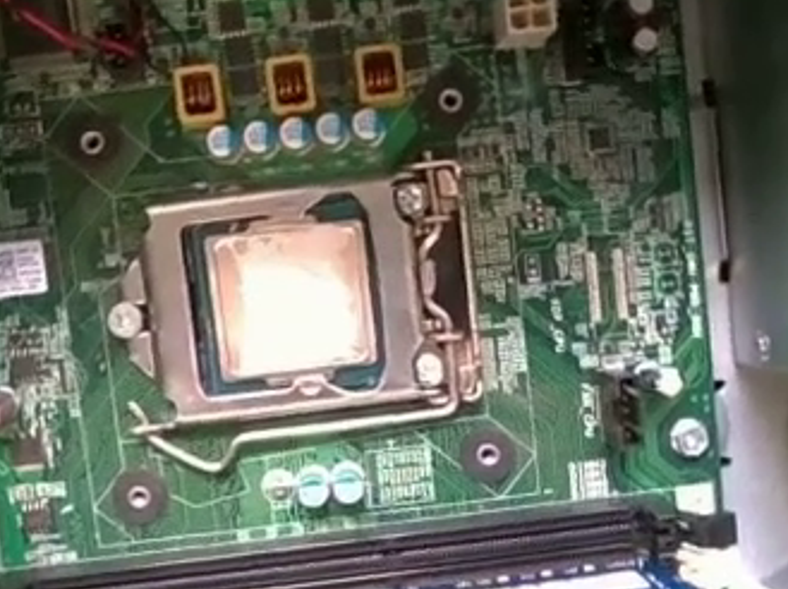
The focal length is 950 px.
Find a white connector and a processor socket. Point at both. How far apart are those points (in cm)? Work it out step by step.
White connector: pixel (525, 1), depth: about 18.4 cm
Processor socket: pixel (302, 300), depth: about 19.5 cm
Offset in the image plane: about 7.3 cm
Depth offset = 19.5 - 18.4 = 1.1 cm
Total distance = sqrt(offset in the image plane^2 + depth offset^2) = sqrt(7.3^2 + 1.1^2) = 7.4 cm
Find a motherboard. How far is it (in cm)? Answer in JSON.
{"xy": [197, 137], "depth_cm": 19.7}
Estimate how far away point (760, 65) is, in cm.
18.5
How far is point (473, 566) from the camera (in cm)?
19.9
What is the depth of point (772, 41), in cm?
18.0
